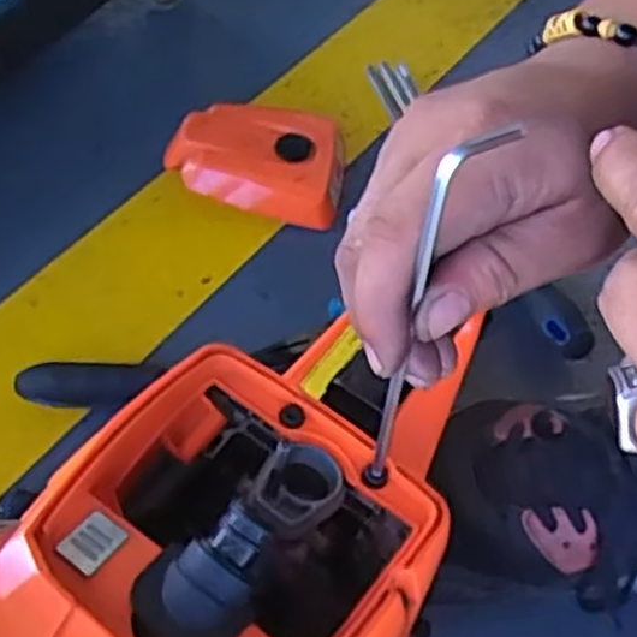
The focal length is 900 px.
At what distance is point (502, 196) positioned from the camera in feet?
0.871

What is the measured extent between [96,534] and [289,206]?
1.315ft

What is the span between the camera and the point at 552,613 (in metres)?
0.492

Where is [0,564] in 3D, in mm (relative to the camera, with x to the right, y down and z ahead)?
(-93, 72, 262)

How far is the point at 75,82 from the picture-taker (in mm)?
666

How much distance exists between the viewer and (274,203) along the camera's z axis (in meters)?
0.645

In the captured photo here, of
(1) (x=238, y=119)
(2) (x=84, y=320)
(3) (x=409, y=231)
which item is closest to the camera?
(3) (x=409, y=231)

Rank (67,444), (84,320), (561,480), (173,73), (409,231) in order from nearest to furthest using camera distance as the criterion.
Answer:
(409,231), (561,480), (67,444), (84,320), (173,73)

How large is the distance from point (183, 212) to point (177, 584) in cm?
40.8

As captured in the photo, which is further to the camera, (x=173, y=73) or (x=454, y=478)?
(x=173, y=73)

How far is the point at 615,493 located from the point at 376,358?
9.03 inches

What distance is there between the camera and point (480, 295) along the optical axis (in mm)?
277

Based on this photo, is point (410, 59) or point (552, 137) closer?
point (552, 137)

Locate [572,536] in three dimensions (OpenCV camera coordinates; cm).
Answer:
(12.7, 10.9, 46.5)

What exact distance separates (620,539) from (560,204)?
248 millimetres

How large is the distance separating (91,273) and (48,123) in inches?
4.88

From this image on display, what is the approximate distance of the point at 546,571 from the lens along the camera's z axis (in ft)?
1.555

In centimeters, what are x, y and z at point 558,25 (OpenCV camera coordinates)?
(8.4, -10.3, 31.7)

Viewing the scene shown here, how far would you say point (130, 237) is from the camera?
62.6 cm

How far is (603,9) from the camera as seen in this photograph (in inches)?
12.45

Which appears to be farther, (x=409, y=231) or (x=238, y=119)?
(x=238, y=119)

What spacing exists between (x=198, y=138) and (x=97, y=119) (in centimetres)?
8.8

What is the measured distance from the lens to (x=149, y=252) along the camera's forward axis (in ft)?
2.045
